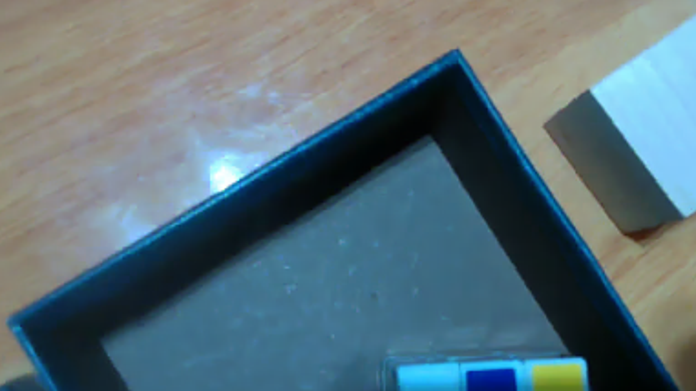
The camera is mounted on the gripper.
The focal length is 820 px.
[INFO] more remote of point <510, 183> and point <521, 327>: point <521, 327>
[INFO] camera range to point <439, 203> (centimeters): 27.6
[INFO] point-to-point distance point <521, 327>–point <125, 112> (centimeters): 15.0
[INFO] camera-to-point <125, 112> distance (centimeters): 27.7
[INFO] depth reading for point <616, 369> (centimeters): 23.7
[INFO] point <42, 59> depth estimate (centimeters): 27.9
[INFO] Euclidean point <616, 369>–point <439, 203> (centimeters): 7.7
